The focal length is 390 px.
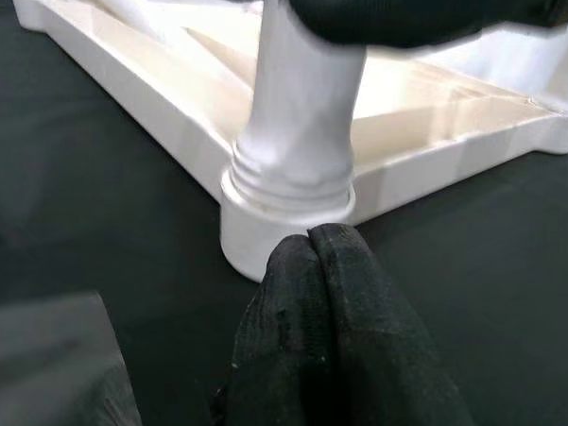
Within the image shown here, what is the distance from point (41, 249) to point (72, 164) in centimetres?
6.8

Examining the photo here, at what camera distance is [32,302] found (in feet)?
0.424

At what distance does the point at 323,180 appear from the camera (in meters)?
0.135

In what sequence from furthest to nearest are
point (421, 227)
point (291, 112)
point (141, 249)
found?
point (421, 227)
point (141, 249)
point (291, 112)

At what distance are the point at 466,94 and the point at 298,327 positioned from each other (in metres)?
0.378

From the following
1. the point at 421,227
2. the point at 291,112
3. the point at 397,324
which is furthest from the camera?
the point at 421,227

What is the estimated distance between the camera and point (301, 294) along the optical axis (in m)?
0.066

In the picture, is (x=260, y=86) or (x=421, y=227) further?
(x=421, y=227)

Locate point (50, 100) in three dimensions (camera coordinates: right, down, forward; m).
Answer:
(-0.160, -0.077, 0.263)

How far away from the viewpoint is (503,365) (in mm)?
149

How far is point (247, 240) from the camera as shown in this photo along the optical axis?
14.5 centimetres

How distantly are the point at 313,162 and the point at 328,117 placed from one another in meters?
0.016

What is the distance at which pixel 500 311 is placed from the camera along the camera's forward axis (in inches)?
6.87

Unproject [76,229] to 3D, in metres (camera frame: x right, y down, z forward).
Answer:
(-0.090, 0.007, 0.168)

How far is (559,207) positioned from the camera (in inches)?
10.75

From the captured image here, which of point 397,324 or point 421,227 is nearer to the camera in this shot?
point 397,324

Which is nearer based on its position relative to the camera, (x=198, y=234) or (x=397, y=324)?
(x=397, y=324)

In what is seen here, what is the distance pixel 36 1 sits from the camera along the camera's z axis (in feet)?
1.195

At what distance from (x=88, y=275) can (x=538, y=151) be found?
1.305ft

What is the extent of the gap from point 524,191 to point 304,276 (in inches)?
11.07

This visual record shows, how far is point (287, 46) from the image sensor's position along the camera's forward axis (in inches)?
4.41

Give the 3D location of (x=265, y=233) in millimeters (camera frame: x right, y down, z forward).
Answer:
(-7, 7, 140)

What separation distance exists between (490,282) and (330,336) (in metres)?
0.160
